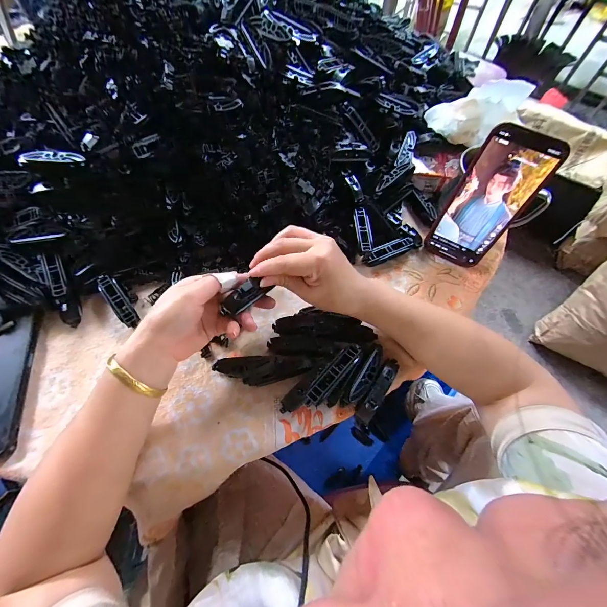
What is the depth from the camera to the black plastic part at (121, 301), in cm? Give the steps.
Edge pixels: (100, 275), (136, 326)
Real span parallel to the image plane ~ 7.4 cm
Apparent span = sqrt((136 - 100)**2 + (326 - 275)**2) = 62 px
Focal length ~ 280 px
Distance = focal length * real span / apparent span = 280 * 7.4 / 62 = 33.4 cm
